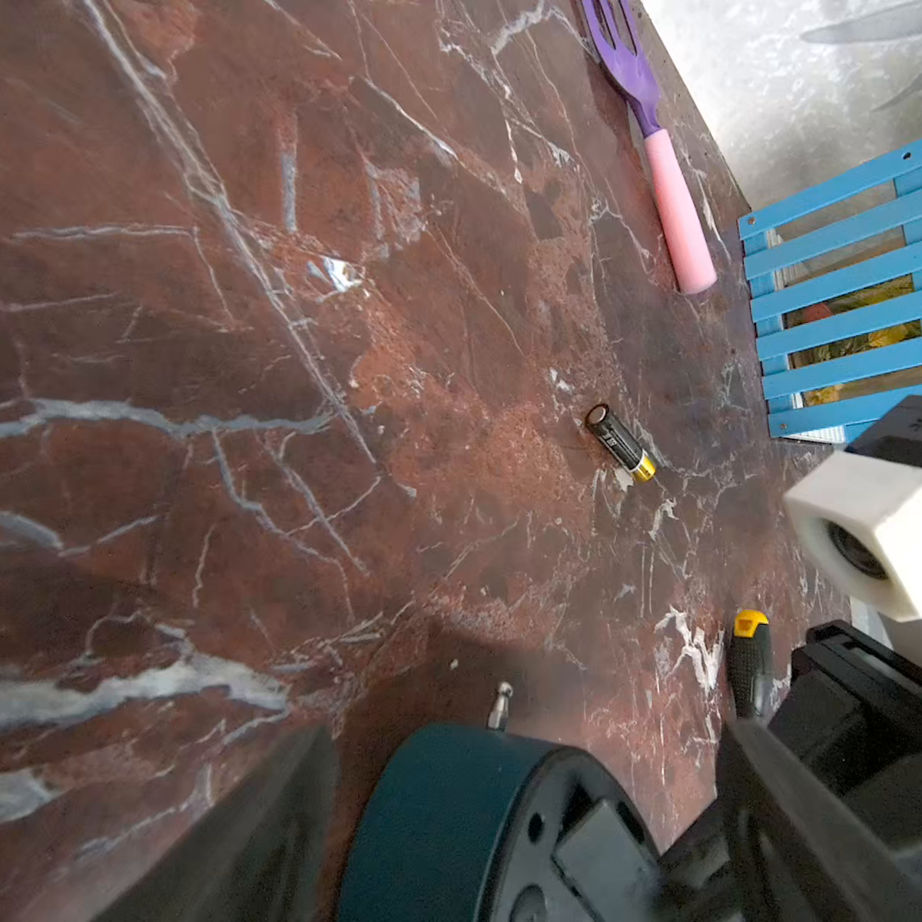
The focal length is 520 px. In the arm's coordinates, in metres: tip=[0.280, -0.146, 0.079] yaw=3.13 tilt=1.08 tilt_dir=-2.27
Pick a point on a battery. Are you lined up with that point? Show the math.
Battery: pixel (605, 427)
Spot straight below the gripper: (325, 709)
Error right in the image ≈ 0.128 m
Error up in the image ≈ 0.105 m
Image right, in the arm's axes = (cos(yaw), sin(yaw)) = (cos(3.13), sin(3.13)) = (-1.000, 0.012)
Image up, in the arm's axes = (-sin(yaw), cos(yaw)) = (-0.012, -1.000)
Move = error right × image right + error up × image up = 0.128 × (-1.000, 0.012) + 0.105 × (-0.012, -1.000) = (-0.129, -0.103) m
Target = tip + move = (0.280, -0.146) + (-0.129, -0.103) = (0.151, -0.249) m
Distance to move = √((-0.129)² + (-0.103)²) = 0.165 m
Lined up (within 0.02 m)? 0.165 ≥ 0.02, so no
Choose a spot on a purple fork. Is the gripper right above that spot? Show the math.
Purple fork: pixel (621, 49)
Spot straight below the gripper: (325, 709)
Error right in the image ≈ 0.160 m
Error up in the image ≈ 0.360 m
Image right, in the arm's axes = (cos(yaw), sin(yaw)) = (cos(3.13), sin(3.13)) = (-1.000, 0.012)
Image up, in the arm's axes = (-sin(yaw), cos(yaw)) = (-0.012, -1.000)
Move = error right × image right + error up × image up = 0.160 × (-1.000, 0.012) + 0.360 × (-0.012, -1.000) = (-0.164, -0.358) m
Target = tip + move = (0.280, -0.146) + (-0.164, -0.358) = (0.116, -0.504) m
Distance to move = √((-0.164)² + (-0.358)²) = 0.394 m
Lined up (within 0.02 m)? 0.394 ≥ 0.02, so no
